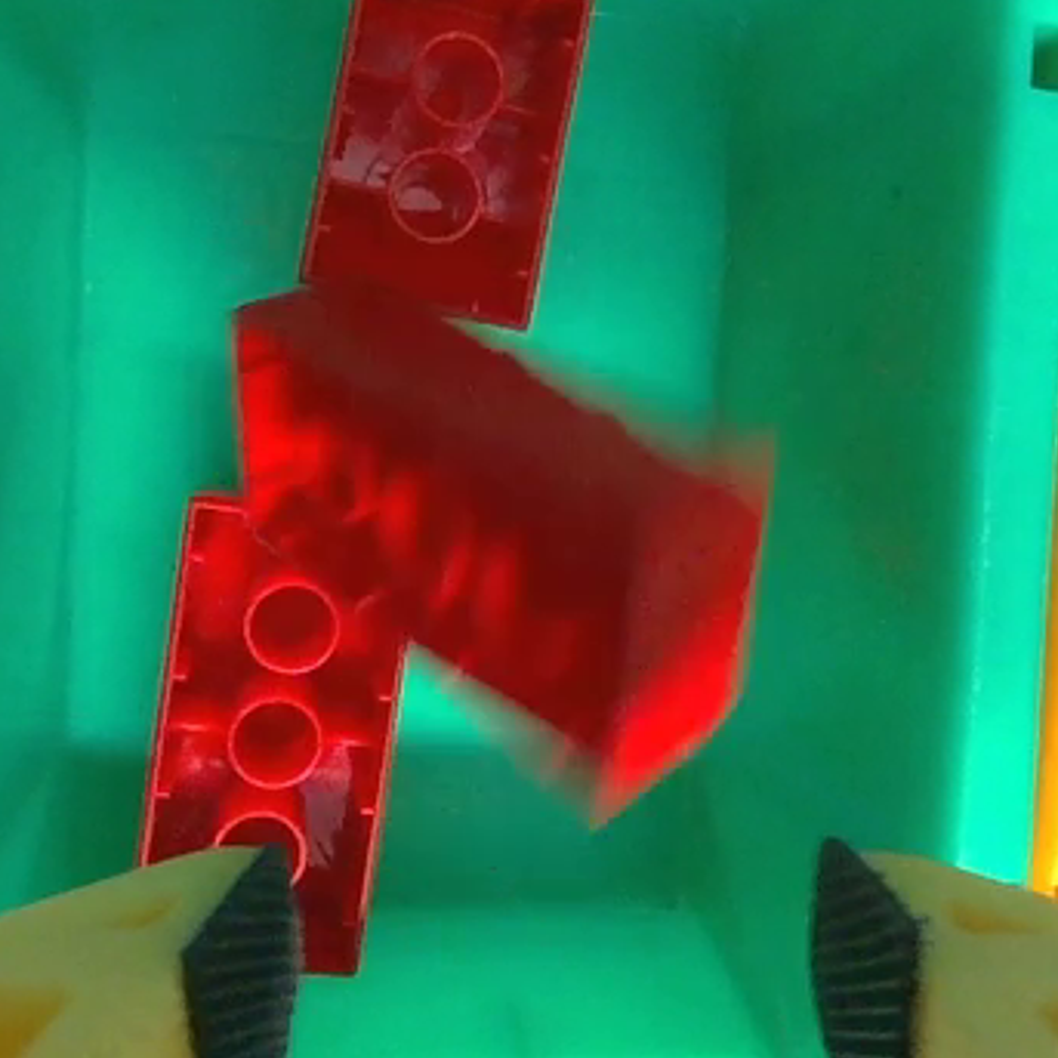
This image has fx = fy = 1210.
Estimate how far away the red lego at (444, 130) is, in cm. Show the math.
True size ~ 3.1 cm
Edges: (335, 108), (559, 153)
Apparent size = sqrt((559 - 335)**2 + (153 - 108)**2) = 228 px
Depth = focal length * true size / apparent size = 1210 * 3.1 / 228 = 16.5 cm
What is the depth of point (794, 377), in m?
0.165
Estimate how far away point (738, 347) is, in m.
0.186
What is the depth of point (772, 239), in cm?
17.4
